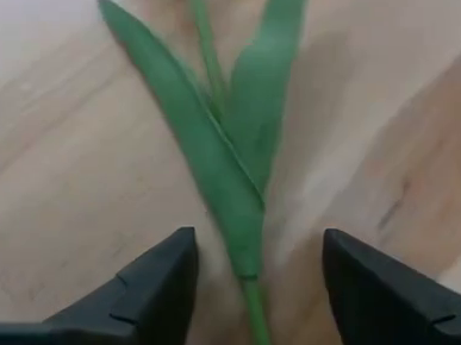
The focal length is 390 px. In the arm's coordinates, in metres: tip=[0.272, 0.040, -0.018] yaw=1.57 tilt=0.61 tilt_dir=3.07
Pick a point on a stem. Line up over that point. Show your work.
Stem: pixel (260, 314)
Spot straight below the gripper: (264, 248)
Error right in the image ~ -0.003 m
Error up in the image ~ -0.017 m
Image right, in the arm's axes = (cos(yaw), sin(yaw)) = (cos(1.57), sin(1.57)) = (0.001, 1.000)
Image up, in the arm's axes = (-sin(yaw), cos(yaw)) = (-1.000, 0.001)
Move = error right * image right + error up * image up = -0.003 * (0.001, 1.000) + (-0.017) * (-1.000, 0.001) = (0.017, -0.003) m
Target = tip + move = (0.272, 0.040) + (0.017, -0.003) = (0.289, 0.037) m
Distance to move = sqrt(0.017**2 + (-0.003)**2) = 0.017 m
Lined up before the move (within 0.02 m)? 0.017 < 0.02, so yes
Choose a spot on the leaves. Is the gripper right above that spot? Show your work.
Leaves: pixel (225, 143)
Spot straight below the gripper: (264, 248)
Error right in the image ~ -0.012 m
Error up in the image ~ 0.026 m
Image right, in the arm's axes = (cos(yaw), sin(yaw)) = (cos(1.57), sin(1.57)) = (0.001, 1.000)
Image up, in the arm's axes = (-sin(yaw), cos(yaw)) = (-1.000, 0.001)
Move = error right * image right + error up * image up = -0.012 * (0.001, 1.000) + 0.026 * (-1.000, 0.001) = (-0.026, -0.012) m
Target = tip + move = (0.272, 0.040) + (-0.026, -0.012) = (0.246, 0.028) m
Distance to move = sqrt((-0.026)**2 + (-0.012)**2) = 0.029 m
Lined up (within 0.02 m)? 0.029 >= 0.02, so no
